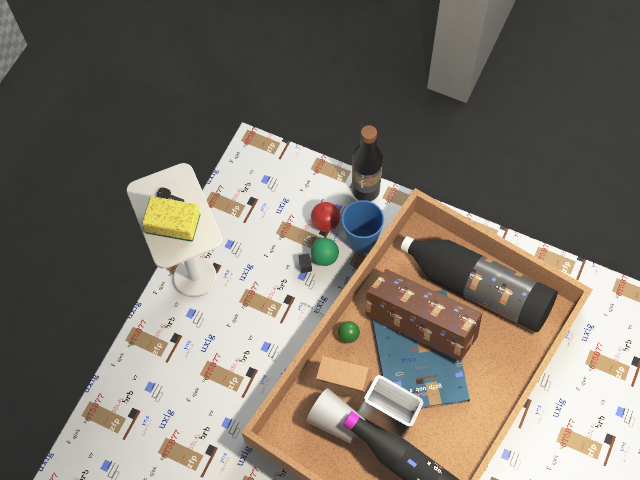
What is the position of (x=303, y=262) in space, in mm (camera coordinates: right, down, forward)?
(-33, 45, 1970)

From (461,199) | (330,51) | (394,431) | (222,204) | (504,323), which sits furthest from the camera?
(330,51)

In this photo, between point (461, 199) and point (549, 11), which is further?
point (549, 11)

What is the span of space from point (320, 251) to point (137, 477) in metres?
0.554

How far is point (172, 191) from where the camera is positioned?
174.3 cm

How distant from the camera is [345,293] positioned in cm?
188.7

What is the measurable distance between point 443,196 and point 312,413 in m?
1.418

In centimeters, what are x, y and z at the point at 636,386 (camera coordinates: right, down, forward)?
(60.6, 28.0, 187.8)

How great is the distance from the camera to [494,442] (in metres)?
1.761

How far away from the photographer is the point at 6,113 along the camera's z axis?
10.614 ft

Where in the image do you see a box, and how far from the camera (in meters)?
(423,314), 1.832 meters

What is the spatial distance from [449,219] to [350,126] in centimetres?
127.1

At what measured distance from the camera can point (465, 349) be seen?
72.20 inches

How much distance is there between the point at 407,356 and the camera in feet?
6.206

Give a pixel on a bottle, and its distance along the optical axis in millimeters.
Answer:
(367, 166), 1923 millimeters

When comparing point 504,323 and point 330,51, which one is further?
point 330,51

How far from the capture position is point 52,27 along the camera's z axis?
3.380 metres

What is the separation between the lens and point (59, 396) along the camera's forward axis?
2825 millimetres

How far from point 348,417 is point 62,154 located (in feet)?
5.787
